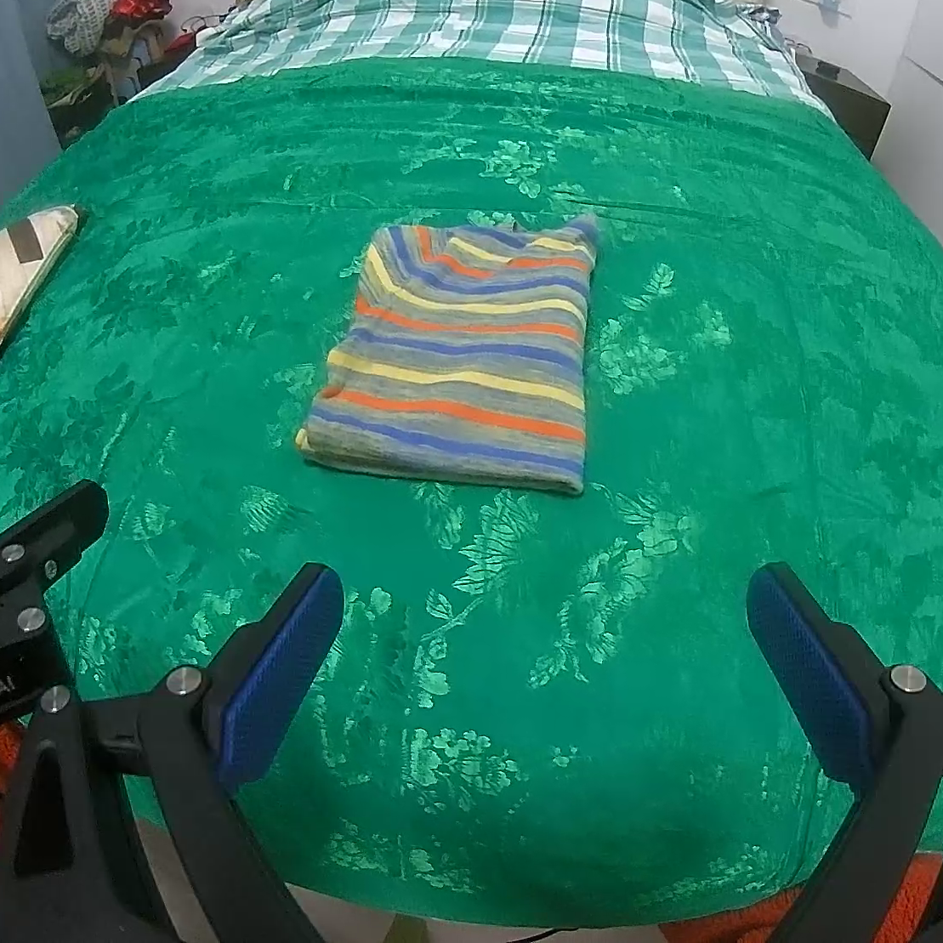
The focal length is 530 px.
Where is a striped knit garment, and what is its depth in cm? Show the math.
Pixel: (456, 369)
Endpoints: (341, 340), (583, 354)
Apparent size = √((583 − 341)² + (354 − 340)²) = 242 px
True size ≈ 18.5 cm
Distance = focal length × true size ÷ apparent size = 530 × 18.5 ÷ 242 = 40.5 cm
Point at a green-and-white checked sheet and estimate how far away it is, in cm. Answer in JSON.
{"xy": [489, 8], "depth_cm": 106.6}
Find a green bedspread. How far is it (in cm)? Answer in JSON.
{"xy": [545, 722], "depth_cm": 26.0}
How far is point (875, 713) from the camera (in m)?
0.06
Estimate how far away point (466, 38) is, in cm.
99.5
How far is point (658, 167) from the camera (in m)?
0.60
